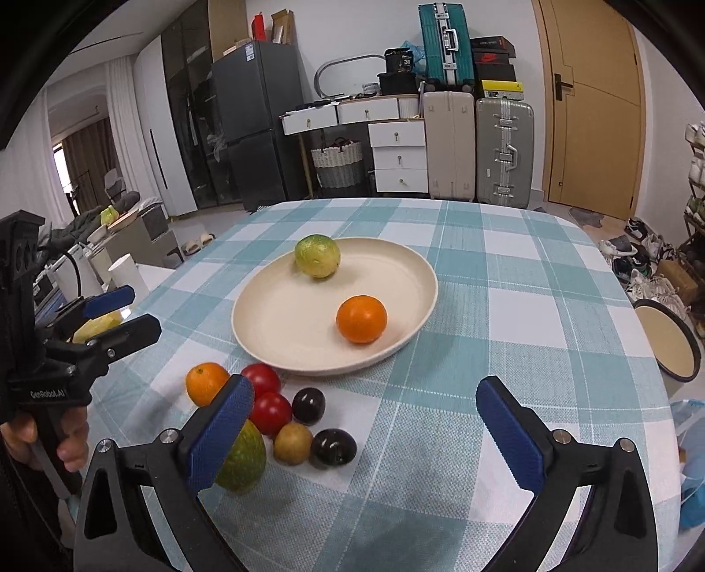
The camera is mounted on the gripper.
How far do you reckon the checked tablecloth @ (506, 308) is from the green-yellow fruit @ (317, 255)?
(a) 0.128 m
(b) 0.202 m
(b) 0.202 m
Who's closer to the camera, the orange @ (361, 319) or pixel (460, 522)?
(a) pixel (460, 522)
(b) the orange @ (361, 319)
(a) pixel (460, 522)
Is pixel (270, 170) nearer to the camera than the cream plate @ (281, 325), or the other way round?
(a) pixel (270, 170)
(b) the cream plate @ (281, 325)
(b) the cream plate @ (281, 325)
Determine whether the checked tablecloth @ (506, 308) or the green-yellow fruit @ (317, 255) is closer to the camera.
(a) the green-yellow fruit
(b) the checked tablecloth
(b) the checked tablecloth
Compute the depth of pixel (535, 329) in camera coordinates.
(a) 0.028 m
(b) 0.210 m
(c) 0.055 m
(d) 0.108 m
(b) 0.210 m
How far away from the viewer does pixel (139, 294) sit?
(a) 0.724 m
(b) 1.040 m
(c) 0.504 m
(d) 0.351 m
(c) 0.504 m
